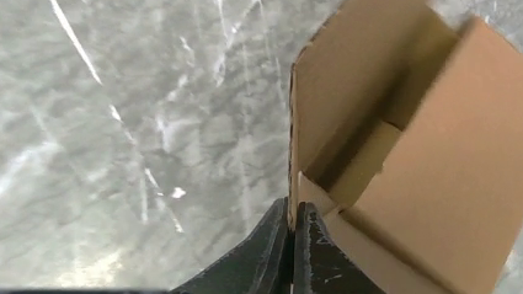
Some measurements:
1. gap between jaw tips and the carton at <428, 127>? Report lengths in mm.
63 mm
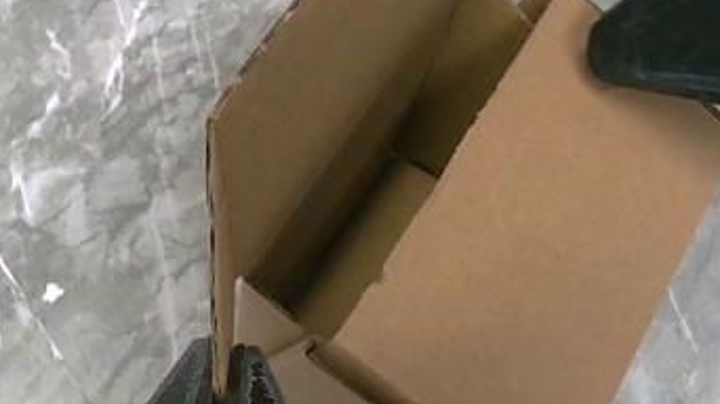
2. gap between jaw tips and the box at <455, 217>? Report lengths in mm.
58 mm
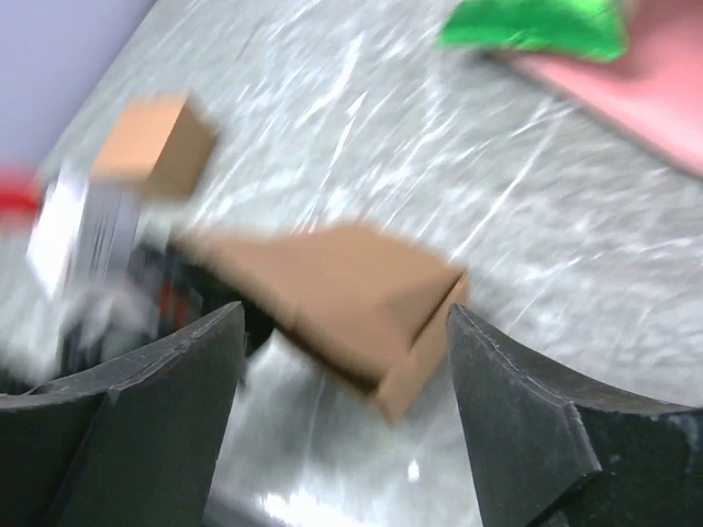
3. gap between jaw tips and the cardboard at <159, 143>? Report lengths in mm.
423 mm
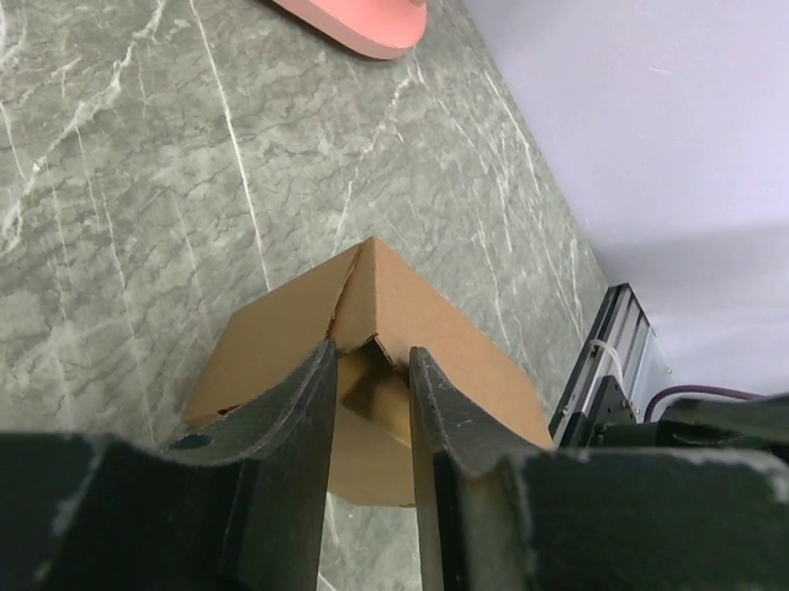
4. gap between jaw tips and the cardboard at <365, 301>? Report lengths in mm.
18 mm
